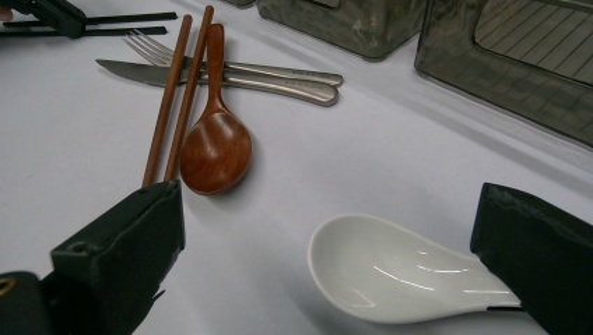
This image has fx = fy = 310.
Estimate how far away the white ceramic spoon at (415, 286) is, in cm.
11.4
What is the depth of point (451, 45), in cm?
17.6
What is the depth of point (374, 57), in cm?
22.4
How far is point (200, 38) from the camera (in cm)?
26.1
